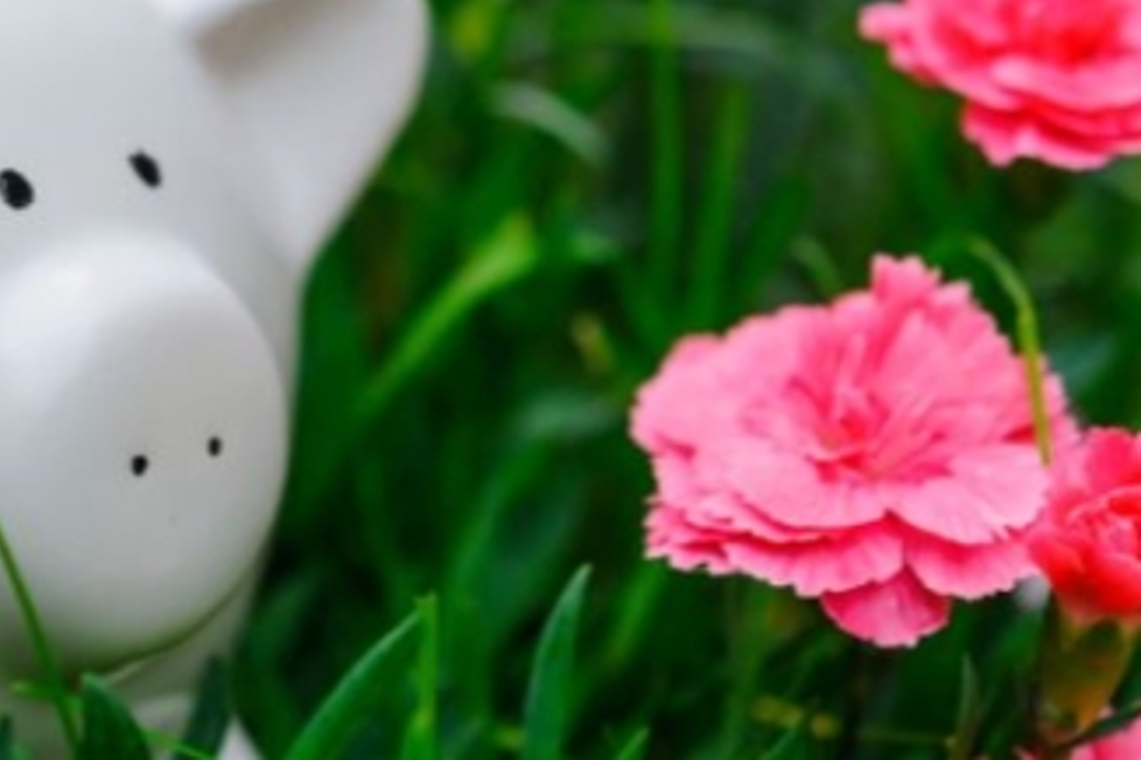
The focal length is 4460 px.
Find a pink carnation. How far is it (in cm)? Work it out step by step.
Location: (852, 453)
Edges: (638, 443), (1041, 464)
Size in pixels = √((1041 − 638)² + (464 − 443)²) = 404 px
Actual size ≈ 3.9 cm
Depth = focal length × actual size / size in pixels = 4460 × 3.9 / 404 = 43.1 cm
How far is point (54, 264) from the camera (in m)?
0.45
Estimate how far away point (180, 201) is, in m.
0.47
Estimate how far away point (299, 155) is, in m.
0.52
